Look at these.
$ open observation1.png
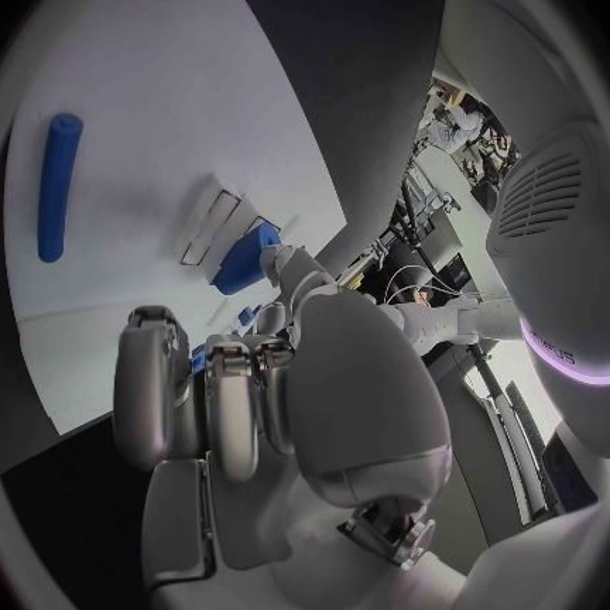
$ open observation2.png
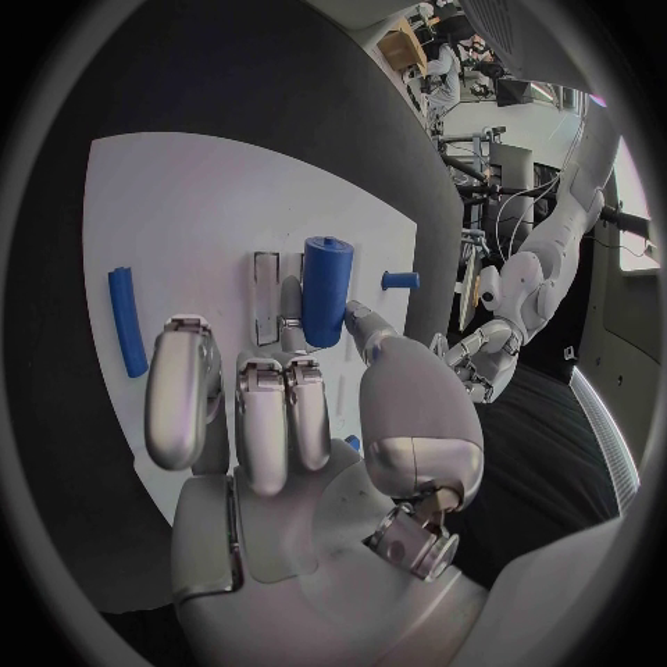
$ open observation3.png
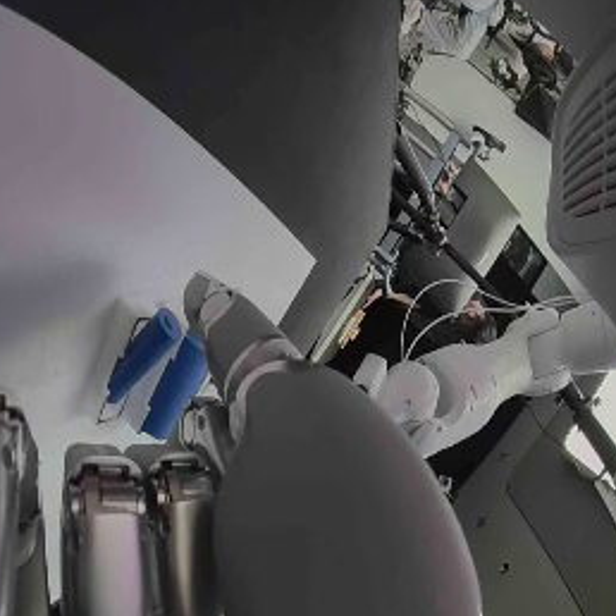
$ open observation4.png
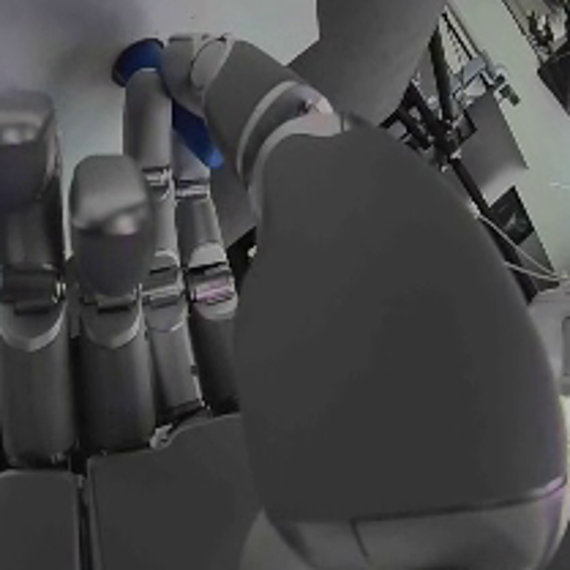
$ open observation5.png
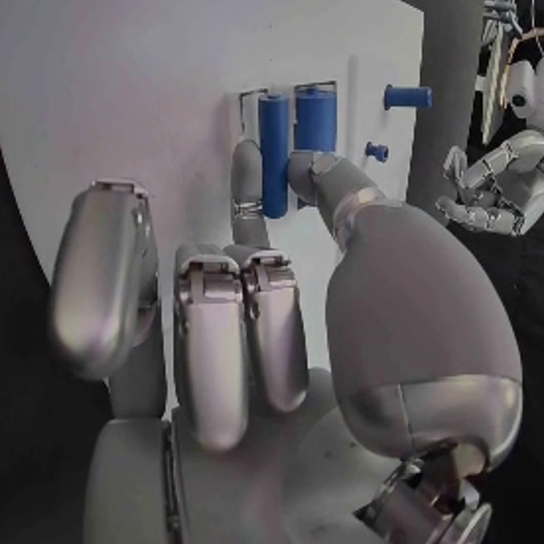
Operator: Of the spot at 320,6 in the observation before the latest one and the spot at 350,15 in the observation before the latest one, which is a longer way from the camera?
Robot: spot at 350,15 in the observation before the latest one
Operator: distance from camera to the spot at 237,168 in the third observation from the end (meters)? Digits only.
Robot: 0.17
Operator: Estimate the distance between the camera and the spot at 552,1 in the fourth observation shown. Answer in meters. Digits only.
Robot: 1.99
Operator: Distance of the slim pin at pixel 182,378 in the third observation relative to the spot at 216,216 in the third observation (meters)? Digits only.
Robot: 0.07
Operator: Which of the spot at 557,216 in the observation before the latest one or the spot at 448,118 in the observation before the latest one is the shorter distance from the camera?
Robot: spot at 448,118 in the observation before the latest one
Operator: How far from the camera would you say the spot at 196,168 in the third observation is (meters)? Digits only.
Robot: 0.13
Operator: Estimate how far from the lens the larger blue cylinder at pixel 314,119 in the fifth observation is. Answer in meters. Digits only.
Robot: 0.14
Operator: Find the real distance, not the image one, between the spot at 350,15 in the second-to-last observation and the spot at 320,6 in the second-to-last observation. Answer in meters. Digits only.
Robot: 0.04
